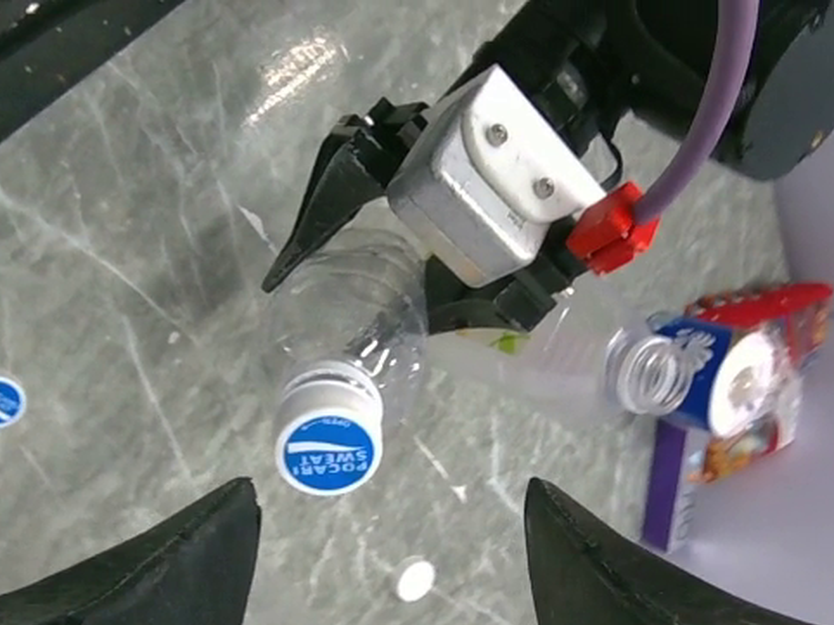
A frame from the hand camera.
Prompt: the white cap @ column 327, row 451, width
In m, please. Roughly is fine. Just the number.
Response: 0.03

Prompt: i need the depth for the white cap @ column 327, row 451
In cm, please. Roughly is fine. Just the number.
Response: 19

